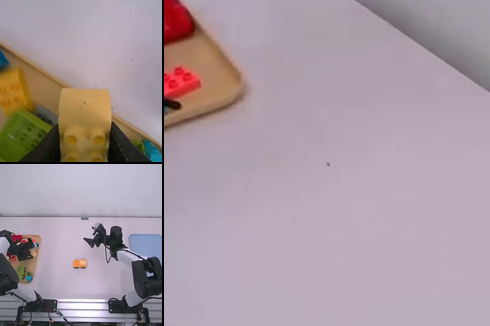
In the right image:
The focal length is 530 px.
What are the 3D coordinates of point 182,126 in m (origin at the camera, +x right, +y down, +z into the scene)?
(-0.130, -0.033, 0.486)

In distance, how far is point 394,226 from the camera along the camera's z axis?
381mm

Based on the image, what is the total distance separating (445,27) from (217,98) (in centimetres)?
25.4

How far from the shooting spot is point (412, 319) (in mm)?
324

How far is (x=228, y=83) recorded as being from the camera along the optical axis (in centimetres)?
52.4

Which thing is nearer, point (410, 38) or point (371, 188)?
point (371, 188)

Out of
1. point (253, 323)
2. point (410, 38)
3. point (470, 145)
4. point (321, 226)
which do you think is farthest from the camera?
point (410, 38)

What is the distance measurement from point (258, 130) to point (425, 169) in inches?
6.00

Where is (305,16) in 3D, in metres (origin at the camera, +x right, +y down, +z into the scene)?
(-0.025, -0.177, 0.633)

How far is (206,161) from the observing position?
0.45 m

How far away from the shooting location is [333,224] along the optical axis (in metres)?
0.39

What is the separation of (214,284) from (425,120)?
0.758 feet

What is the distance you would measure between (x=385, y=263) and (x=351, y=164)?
4.07 inches

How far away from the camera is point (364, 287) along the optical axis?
0.34 m

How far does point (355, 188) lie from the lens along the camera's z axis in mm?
412

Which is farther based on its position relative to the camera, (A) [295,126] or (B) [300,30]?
(B) [300,30]

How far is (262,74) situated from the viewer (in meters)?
0.54

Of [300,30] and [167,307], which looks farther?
[300,30]

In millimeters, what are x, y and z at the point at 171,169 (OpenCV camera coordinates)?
(-126, 5, 443)

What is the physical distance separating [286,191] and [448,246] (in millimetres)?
131

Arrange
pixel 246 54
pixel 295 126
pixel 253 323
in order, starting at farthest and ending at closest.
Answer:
pixel 246 54
pixel 295 126
pixel 253 323

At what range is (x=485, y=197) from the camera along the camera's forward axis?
394 mm
